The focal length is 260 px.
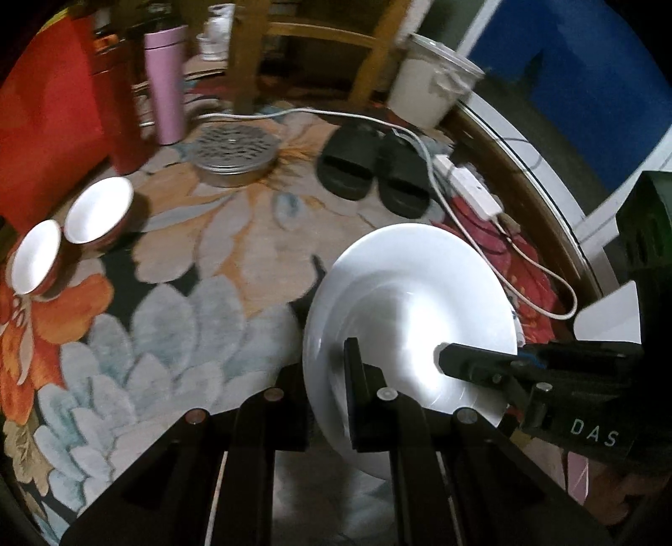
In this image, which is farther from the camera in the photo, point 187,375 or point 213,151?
point 213,151

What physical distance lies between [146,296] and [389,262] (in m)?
0.265

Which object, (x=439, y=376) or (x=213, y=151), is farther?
(x=213, y=151)

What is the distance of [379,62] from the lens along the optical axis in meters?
0.404

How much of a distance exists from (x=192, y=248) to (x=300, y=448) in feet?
0.922

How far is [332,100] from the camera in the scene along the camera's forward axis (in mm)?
538

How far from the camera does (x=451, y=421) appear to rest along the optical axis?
0.212ft

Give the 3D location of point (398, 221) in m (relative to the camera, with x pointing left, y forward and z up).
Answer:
(-0.100, 0.390, 0.092)

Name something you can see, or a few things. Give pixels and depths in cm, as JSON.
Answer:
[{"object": "white plate", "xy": [402, 303], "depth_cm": 13.6}, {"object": "perforated metal tin", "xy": [232, 153], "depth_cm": 31.7}]

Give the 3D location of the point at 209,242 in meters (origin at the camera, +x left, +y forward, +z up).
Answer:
(0.152, 0.287, 0.047)

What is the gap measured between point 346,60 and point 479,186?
52.9 cm

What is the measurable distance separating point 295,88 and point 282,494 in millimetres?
788

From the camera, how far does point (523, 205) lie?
0.517 meters

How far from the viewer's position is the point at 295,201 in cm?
35.2

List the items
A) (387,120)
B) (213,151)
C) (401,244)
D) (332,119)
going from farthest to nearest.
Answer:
(387,120) → (332,119) → (213,151) → (401,244)

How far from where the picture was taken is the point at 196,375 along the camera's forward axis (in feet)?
0.720

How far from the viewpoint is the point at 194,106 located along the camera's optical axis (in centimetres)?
40.1

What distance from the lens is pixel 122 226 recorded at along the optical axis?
0.230 m
